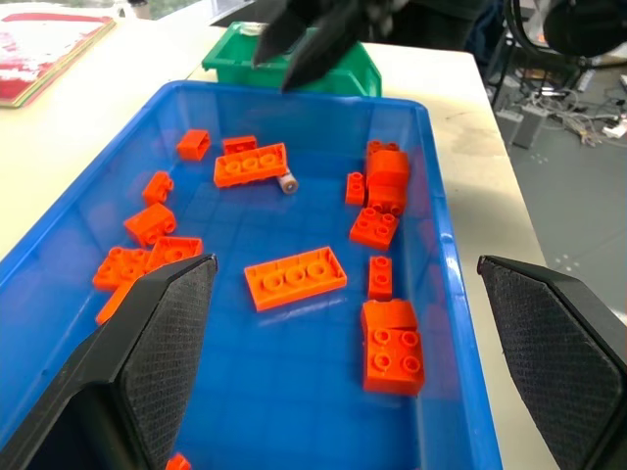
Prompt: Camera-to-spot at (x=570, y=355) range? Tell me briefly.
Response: Estimated at 0.066 m.

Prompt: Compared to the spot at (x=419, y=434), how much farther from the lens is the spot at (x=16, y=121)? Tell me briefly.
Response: Estimated 0.217 m.

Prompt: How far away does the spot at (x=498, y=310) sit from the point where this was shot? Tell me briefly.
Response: Approximately 0.092 m.

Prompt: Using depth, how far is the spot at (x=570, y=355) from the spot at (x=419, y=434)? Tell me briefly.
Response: ~0.148 m

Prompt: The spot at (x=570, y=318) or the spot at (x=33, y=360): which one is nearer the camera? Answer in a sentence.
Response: The spot at (x=570, y=318) is the nearer one.

